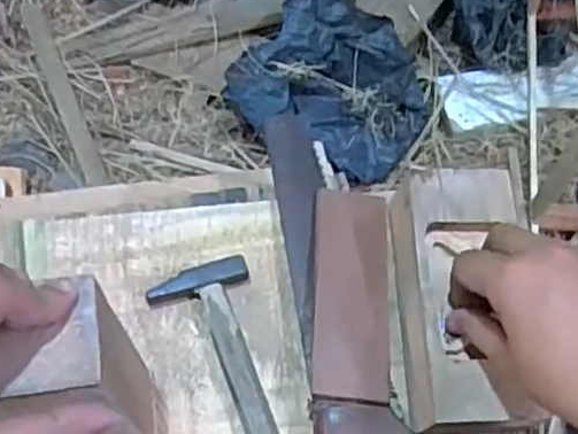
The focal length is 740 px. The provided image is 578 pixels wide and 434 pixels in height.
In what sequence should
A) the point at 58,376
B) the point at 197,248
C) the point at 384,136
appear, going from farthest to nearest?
the point at 384,136, the point at 197,248, the point at 58,376

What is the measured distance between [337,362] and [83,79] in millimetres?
601

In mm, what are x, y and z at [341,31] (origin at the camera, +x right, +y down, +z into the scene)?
(64, -224, 899)

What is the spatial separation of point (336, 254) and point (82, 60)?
1.848 feet

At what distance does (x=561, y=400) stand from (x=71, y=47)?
787 mm

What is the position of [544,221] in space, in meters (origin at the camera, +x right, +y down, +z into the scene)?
(0.290, 0.004, 0.827)

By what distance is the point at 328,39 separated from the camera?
89.7 centimetres

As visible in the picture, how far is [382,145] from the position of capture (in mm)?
879

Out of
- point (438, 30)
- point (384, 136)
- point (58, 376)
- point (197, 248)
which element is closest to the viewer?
point (58, 376)

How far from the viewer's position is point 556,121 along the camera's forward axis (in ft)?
2.841

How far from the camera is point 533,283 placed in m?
0.376

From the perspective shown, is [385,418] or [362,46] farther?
[362,46]

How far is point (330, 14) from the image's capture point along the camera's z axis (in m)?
0.882

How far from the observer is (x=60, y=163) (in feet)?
2.833

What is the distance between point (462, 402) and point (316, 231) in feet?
0.516

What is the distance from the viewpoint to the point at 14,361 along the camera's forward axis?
0.318m

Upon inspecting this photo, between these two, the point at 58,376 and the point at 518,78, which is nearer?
the point at 58,376

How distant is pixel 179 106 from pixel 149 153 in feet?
0.277

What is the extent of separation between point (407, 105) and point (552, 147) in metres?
0.180

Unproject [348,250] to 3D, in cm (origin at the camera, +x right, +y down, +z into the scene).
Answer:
(4.2, 2.4, 51.5)

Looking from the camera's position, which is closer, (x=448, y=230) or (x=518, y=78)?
(x=448, y=230)

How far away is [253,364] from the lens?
19.33 inches

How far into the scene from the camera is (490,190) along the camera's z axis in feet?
1.623
